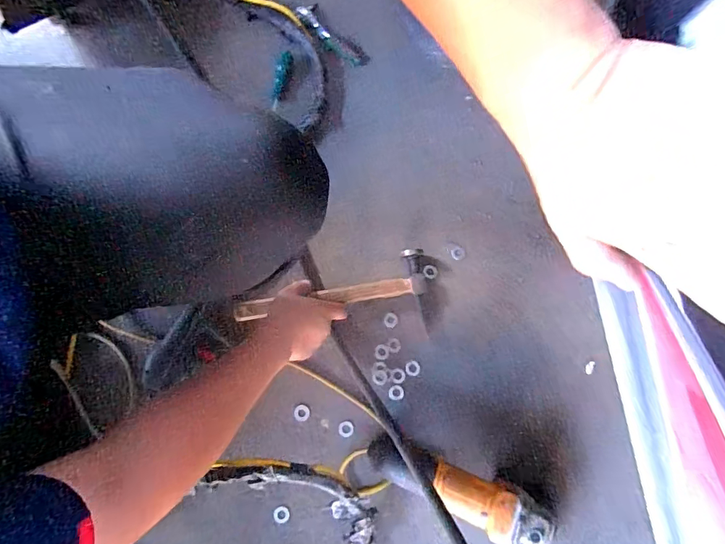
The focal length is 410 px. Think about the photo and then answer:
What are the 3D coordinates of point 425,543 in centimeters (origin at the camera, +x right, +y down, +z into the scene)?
(9.3, 40.2, 62.3)

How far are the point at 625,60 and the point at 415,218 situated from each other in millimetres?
530

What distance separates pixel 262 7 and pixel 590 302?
2.574 ft

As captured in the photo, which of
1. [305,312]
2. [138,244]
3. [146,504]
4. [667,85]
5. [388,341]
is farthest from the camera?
[388,341]

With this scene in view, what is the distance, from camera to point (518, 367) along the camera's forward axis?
0.683 meters

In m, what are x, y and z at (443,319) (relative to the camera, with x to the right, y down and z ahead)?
(0.132, 0.078, 0.685)

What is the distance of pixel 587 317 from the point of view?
688 millimetres

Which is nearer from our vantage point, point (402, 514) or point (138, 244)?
point (138, 244)

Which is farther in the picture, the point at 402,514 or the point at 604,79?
the point at 402,514

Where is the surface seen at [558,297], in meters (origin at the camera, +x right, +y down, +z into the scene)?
(0.328, 0.043, 0.701)

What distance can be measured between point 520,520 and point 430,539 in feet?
0.496

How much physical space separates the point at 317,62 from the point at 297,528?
77.9cm

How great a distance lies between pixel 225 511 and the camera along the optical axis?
62.9cm

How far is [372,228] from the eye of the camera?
70.9 cm

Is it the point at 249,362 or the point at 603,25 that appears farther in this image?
the point at 249,362

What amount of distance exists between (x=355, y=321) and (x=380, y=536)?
0.321m

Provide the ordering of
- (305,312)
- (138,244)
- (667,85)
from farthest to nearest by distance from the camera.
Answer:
(305,312), (138,244), (667,85)

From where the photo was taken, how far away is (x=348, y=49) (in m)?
0.757

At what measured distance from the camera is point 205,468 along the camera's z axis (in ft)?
1.349

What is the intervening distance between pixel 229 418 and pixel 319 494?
0.276m

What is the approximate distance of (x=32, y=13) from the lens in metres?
0.672

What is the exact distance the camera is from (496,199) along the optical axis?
0.711m

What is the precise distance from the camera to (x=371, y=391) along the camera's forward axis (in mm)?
659
